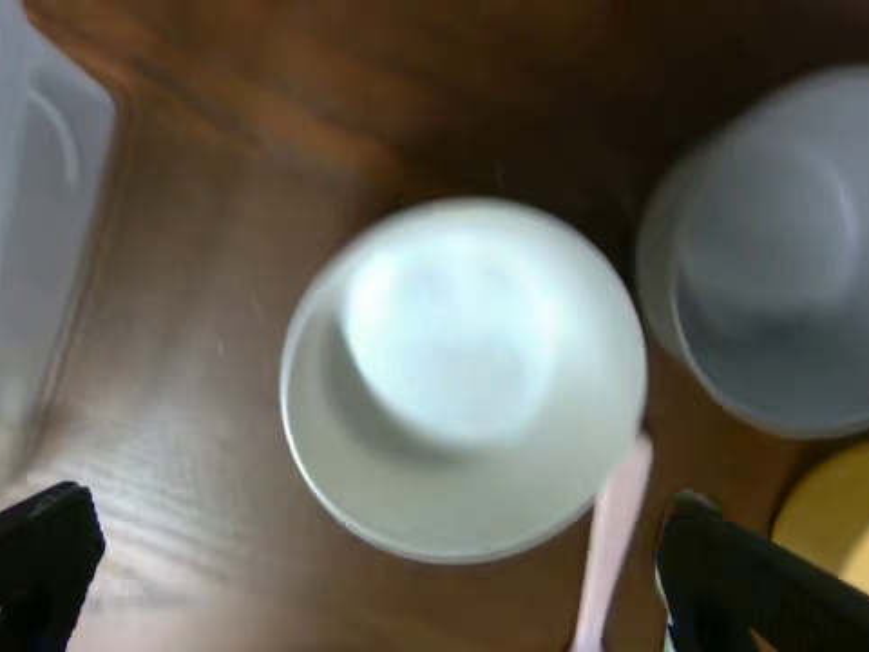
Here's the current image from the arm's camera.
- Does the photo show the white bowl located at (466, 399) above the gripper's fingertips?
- yes
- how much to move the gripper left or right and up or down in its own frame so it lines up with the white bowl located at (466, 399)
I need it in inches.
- right by 1.5 inches / down by 2.2 inches
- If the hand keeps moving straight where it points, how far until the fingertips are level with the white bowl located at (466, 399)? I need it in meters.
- approx. 0.131 meters
